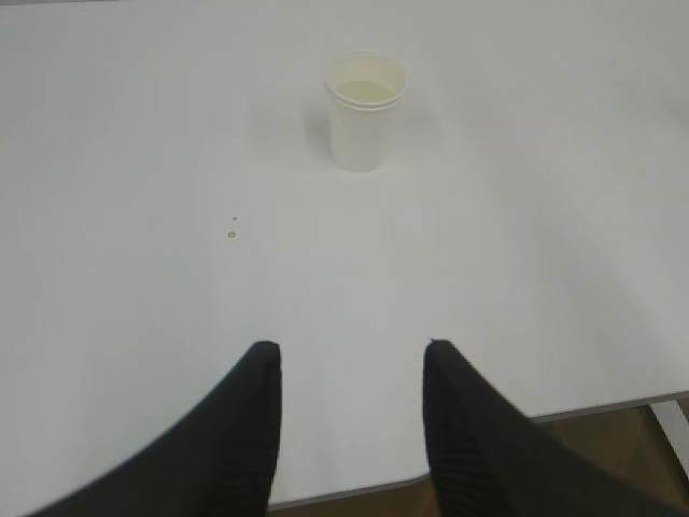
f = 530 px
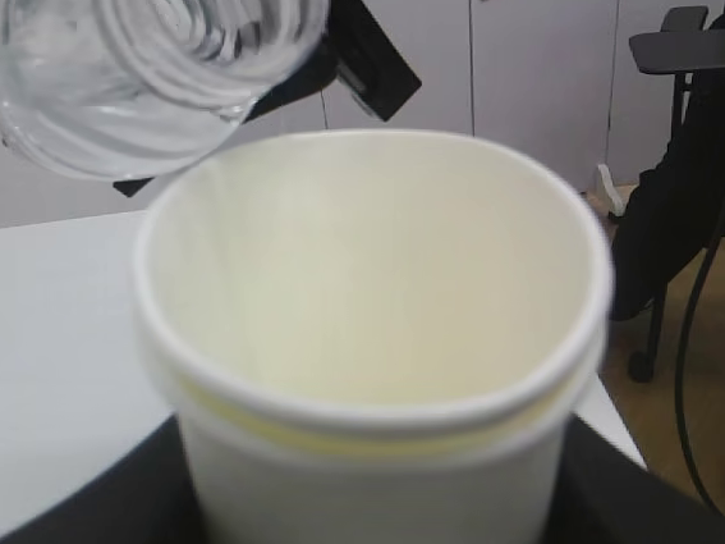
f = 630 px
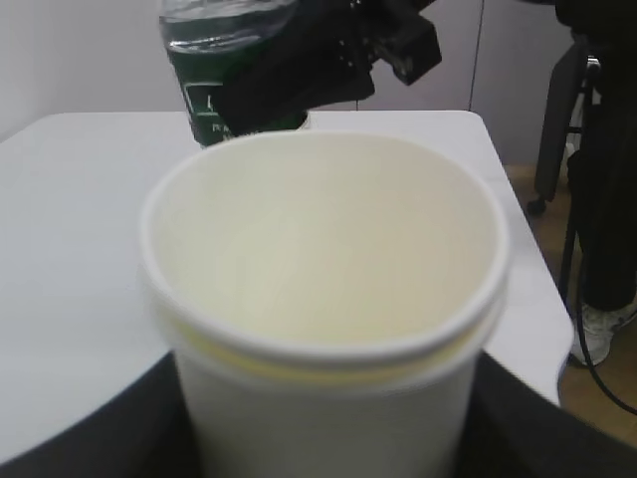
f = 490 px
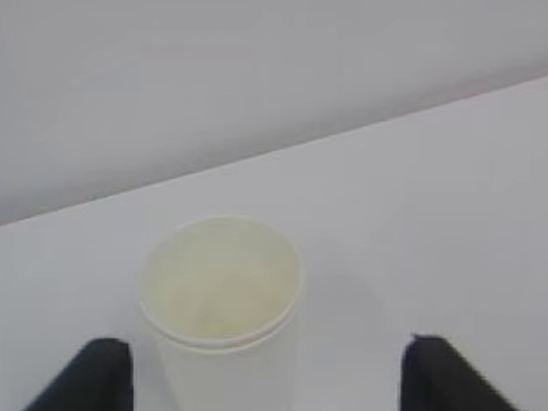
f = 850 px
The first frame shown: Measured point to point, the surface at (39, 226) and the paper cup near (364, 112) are 0.28 m apart.
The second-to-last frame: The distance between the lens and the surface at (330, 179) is 0.12 m.
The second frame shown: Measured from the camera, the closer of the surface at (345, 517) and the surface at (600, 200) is the surface at (345, 517).
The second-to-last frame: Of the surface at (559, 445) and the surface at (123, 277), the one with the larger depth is the surface at (123, 277).
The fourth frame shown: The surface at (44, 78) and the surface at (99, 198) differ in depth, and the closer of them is the surface at (44, 78).
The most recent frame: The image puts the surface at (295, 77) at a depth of 0.55 m.
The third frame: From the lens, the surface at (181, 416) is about 0.08 m away.
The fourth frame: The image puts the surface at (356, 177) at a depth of 0.53 m.
